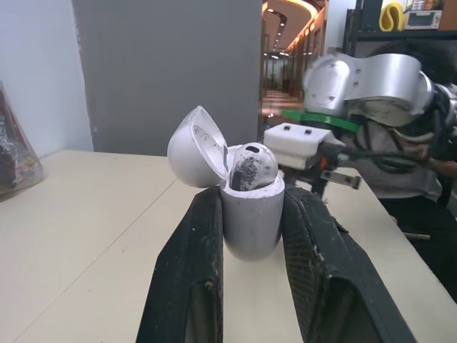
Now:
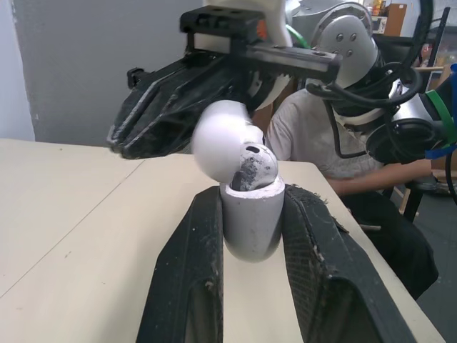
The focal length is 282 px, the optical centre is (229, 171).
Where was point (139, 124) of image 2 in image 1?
moved
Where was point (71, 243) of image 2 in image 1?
[126, 241]
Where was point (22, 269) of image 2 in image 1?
[88, 261]
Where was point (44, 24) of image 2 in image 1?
[102, 48]
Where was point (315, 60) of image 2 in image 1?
moved
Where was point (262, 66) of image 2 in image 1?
moved
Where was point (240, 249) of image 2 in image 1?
on the gripper
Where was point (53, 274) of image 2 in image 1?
[112, 267]
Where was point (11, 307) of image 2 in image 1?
[81, 292]
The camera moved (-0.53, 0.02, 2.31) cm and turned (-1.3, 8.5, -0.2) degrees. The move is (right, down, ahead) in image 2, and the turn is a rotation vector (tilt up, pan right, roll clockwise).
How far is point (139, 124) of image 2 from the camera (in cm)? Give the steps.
In image 1: it moved, so can't triangulate
Estimated depth ~ 8.9 cm
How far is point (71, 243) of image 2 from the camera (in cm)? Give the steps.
In image 1: (126, 241)
Lens distortion: small
Corrected for the turn = (126, 241) rotated by (1.3, -8.5, 0.2) degrees = (76, 238)
Shift in x = 76 - 71 = 5 px, too small to triangulate
Estimated depth ~ 32.7 cm
